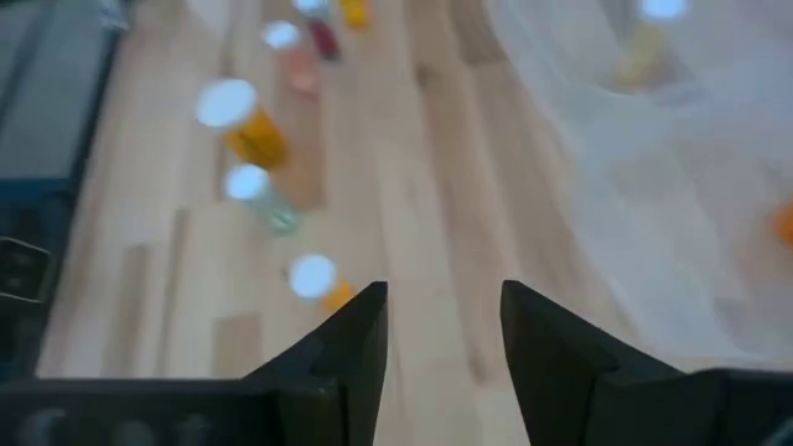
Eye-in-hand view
| fingertips to the cap located at x=245, y=179 | 201 mm |
| the pale yellow pill bottle located at x=229, y=112 offset from gripper (L/R) | left 134 mm |
| gripper advance to level with the pale yellow pill bottle located at x=229, y=112 | 206 mm |
